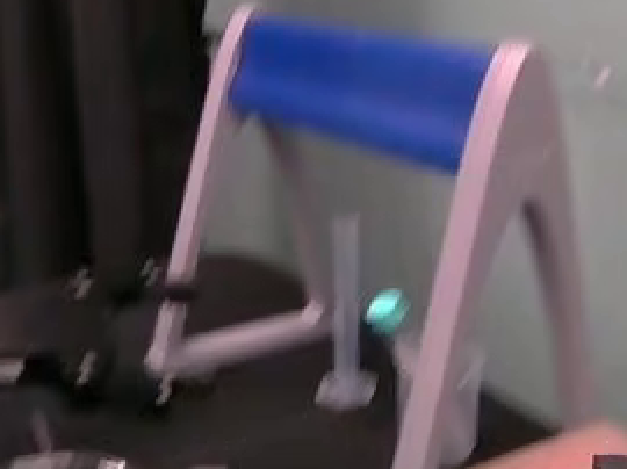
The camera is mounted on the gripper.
point <556, 319> or point <521, 105> nearer to camera
point <521, 105>
Range to point <560, 305>?
520 millimetres
700 millimetres — is point <421, 437> closer than that to the camera?
yes
Measure how far point <474, 66> and point <435, 54> are from each other.
34 millimetres
I want the one farther from the camera, point <435, 54> or point <24, 40>.
point <24, 40>
Please tell me the depth of point <474, 66> as seen from the camera.
474 millimetres
